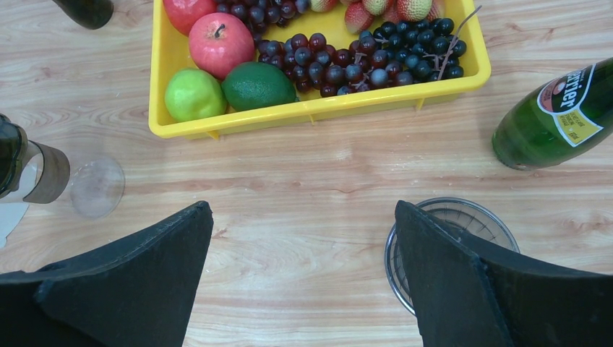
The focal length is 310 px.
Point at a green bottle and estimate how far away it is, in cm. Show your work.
Pixel: (558, 122)
Endpoints: (544, 85), (577, 156)
Span in pixels = sqrt((577 - 544)^2 + (156 - 85)^2) = 78 px
Actual span: about 6.5 cm
Depth = focal length * actual span / span in pixels = 310 * 6.5 / 78 = 25.8 cm
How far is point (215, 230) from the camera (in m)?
0.379
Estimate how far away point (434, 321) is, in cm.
10.4
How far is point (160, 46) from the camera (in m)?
0.382
